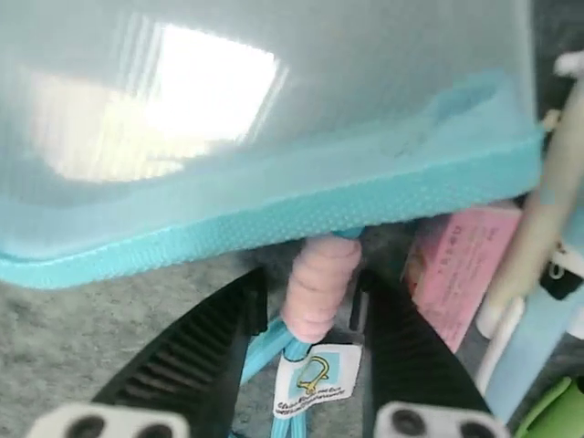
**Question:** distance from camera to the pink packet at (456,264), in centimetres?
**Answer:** 9.9

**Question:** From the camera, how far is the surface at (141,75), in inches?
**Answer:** 3.7

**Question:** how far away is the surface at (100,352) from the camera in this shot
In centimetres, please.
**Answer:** 14.0

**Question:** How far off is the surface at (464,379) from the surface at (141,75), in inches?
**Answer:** 3.8

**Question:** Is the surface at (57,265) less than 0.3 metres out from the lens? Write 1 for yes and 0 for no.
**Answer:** 1

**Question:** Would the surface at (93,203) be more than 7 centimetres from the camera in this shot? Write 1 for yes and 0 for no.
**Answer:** 1

